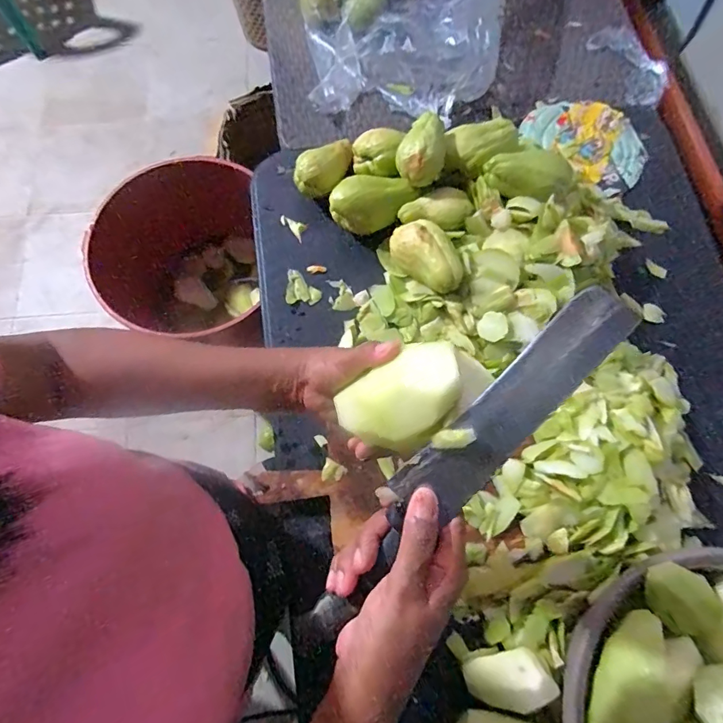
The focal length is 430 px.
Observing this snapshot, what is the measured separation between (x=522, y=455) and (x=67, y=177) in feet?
6.595

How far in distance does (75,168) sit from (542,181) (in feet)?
6.166

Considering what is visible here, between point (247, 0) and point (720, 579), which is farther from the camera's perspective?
point (247, 0)

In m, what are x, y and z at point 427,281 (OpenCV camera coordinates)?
(0.097, -0.119, 0.640)

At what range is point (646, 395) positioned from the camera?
1.991 feet

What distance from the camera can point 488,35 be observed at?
30.64 inches

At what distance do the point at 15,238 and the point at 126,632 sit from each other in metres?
1.835

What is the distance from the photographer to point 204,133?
5.773 feet

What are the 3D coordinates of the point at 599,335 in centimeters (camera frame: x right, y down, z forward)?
(13.6, -1.5, 24.7)

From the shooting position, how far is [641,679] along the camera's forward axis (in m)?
0.415

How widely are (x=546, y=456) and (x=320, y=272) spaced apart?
438 millimetres

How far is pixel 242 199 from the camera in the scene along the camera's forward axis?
1.153 m

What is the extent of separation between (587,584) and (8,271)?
80.78 inches

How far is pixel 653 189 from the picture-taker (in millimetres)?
765

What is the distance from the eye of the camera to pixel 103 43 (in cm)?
194.1

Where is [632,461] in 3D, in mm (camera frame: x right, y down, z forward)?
(354, 131, 566)

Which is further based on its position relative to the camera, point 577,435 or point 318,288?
point 318,288

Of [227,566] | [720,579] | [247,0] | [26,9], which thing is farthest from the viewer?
[26,9]

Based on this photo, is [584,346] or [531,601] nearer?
[584,346]

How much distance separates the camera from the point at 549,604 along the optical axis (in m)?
0.556

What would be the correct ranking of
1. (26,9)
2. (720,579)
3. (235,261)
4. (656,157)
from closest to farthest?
1. (720,579)
2. (656,157)
3. (235,261)
4. (26,9)

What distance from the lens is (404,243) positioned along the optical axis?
0.644m

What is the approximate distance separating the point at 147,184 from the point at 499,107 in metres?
0.820
